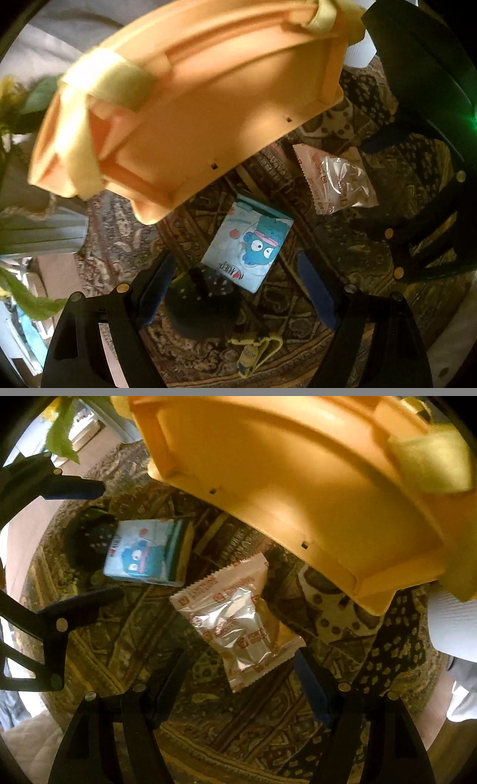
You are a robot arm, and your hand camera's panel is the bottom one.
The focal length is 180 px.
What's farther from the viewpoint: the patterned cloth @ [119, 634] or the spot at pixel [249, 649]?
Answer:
patterned cloth @ [119, 634]
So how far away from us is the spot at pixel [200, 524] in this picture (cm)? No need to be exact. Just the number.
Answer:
16
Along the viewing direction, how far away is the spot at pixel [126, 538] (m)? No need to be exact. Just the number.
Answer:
0.13
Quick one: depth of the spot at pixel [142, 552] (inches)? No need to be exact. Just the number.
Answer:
5
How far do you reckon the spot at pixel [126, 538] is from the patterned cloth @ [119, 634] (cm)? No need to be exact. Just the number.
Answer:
9
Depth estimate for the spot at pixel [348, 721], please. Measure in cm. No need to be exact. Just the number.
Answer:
5
